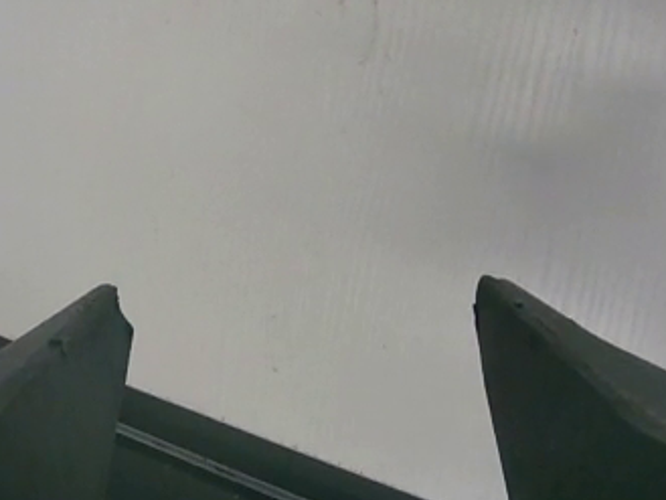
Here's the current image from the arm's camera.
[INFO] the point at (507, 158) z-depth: 34.9 centimetres
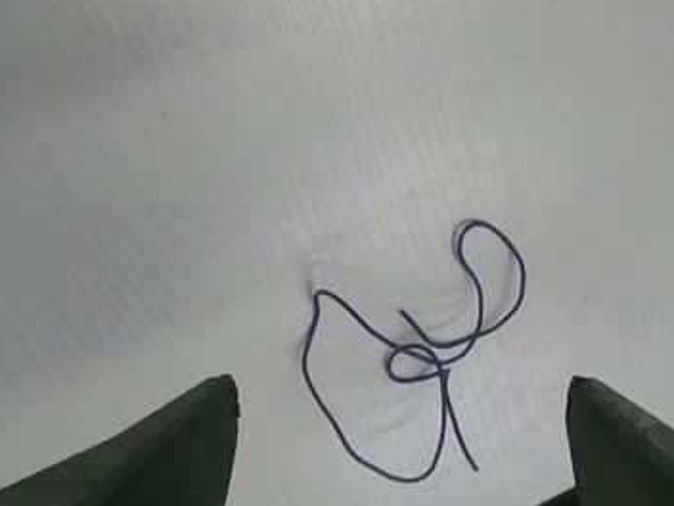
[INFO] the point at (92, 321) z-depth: 26.6 centimetres
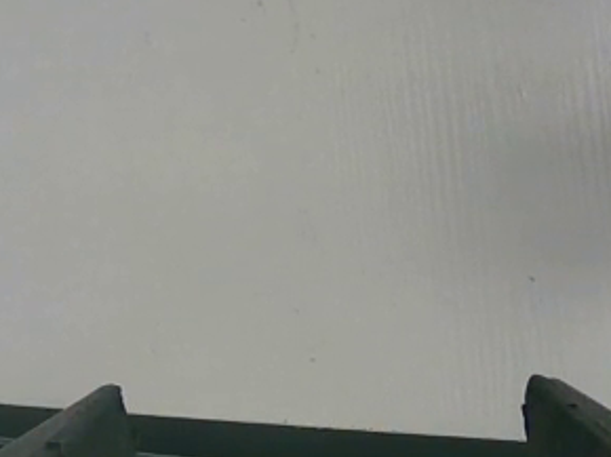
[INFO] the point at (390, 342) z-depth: 42.5 centimetres
